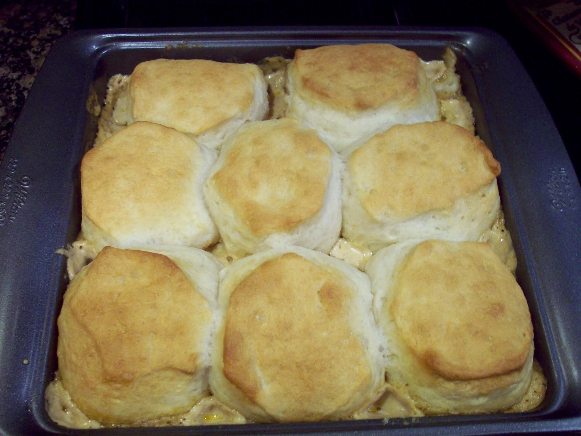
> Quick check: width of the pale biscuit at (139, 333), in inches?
Approx. 3.2in
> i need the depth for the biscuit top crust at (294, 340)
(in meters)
Approx. 0.265m
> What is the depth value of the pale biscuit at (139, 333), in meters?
Approx. 0.265m
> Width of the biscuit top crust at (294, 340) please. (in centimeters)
Approx. 6.9cm
